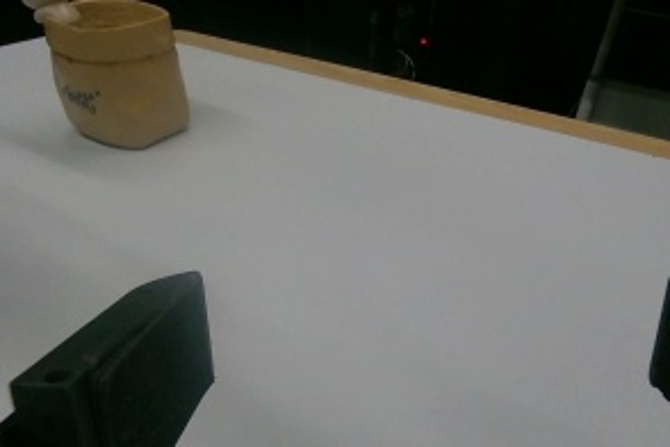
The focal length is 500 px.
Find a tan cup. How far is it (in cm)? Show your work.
Position in the image: (119, 87)
Edges: (58, 86), (176, 61)
Size in pixels = √((176 - 58)² + (86 - 61)²) = 121 px
Actual size ≈ 7.6 cm
Distance = focal length × actual size / size in pixels = 500 × 7.6 / 121 = 31.4 cm
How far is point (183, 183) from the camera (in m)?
0.300
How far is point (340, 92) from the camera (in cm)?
43.1
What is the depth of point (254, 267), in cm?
24.3
